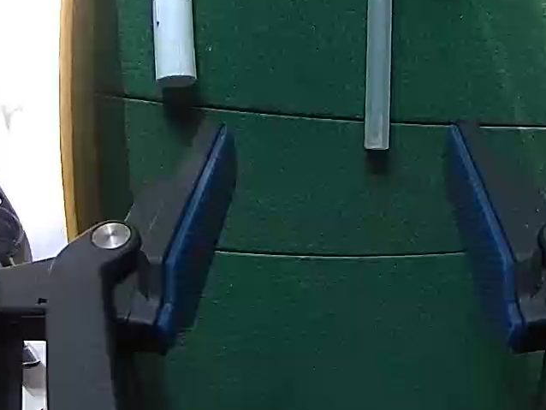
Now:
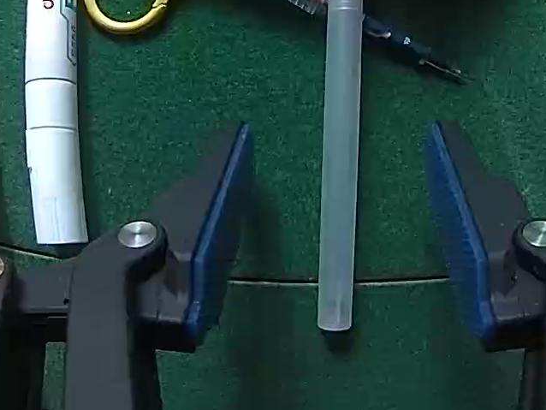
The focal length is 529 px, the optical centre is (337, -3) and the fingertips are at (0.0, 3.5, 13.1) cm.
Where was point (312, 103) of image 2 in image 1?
out of view
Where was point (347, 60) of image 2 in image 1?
out of view
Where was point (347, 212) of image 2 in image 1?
[385, 71]
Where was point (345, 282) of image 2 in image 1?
[384, 117]
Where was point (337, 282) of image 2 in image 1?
[378, 115]
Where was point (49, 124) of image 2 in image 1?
out of view
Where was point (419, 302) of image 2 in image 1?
[433, 142]
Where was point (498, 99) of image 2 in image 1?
[479, 8]
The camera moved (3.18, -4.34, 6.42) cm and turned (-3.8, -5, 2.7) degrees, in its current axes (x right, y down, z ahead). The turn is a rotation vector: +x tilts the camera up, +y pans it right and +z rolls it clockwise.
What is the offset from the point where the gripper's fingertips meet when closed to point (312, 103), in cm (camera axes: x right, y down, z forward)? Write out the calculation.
Same point in image 1: out of view, so can't triangulate
Estimated depth ≈ 14.2 cm
Right of the camera = (x - centre x) * depth / focal length = (312 - 337) * 14.2 / 529 = -0.7 cm
Down from the camera = (y - centre y) * depth / focal length = (103 - (-3)) * 14.2 / 529 = 2.8 cm
Offset = (right, down, depth) - fingertips = (-0.7, 2.8, 14.2) - (0.0, 3.5, 13.1) = (-0.7, -0.7, 1.1) cm
Between the fingers? maybe
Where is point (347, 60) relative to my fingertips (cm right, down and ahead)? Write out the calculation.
Same point in image 1: out of view, so can't triangulate
Estimated depth ≈ 13.4 cm
Right of the camera = (x - centre x) * depth / focal length = (347 - 337) * 13.4 / 529 = 0.3 cm
Down from the camera = (y - centre y) * depth / focal length = (60 - (-3)) * 13.4 / 529 = 1.6 cm
Offset = (right, down, depth) - fingertips = (0.3, 1.6, 13.4) - (0.0, 3.5, 13.1) = (0.3, -1.9, 0.3) cm
Between the fingers? maybe
